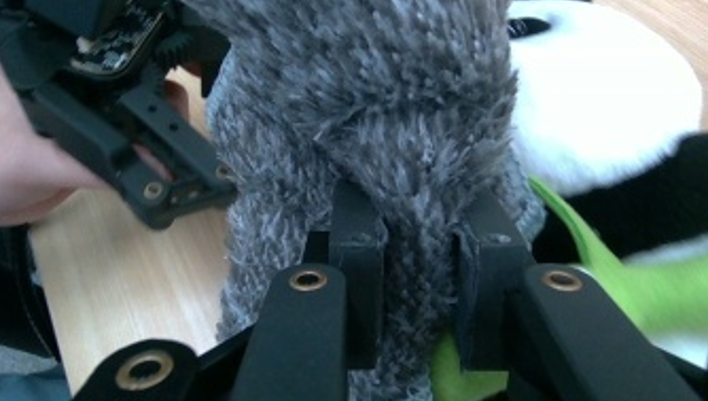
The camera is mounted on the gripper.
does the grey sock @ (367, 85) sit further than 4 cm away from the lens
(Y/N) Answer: Y.
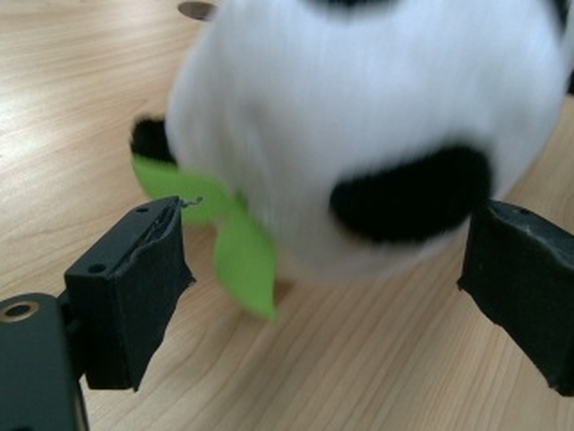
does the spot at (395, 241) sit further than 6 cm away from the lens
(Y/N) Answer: Y.
